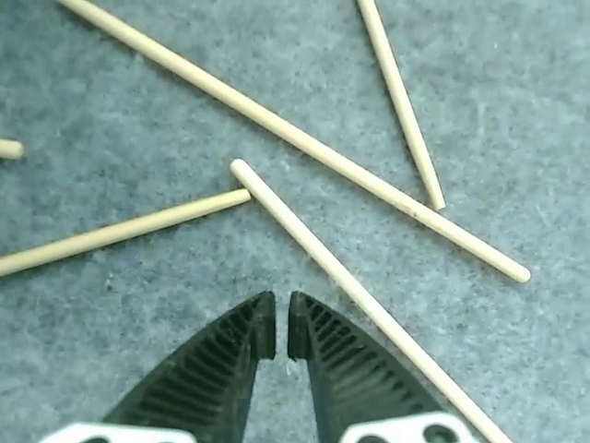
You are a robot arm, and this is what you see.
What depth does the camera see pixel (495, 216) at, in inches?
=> 6.2
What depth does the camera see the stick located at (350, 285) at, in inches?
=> 5.7
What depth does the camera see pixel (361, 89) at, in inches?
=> 6.0
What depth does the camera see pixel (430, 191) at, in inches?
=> 5.9
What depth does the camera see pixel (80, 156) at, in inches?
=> 5.3
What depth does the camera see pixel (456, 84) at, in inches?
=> 6.2
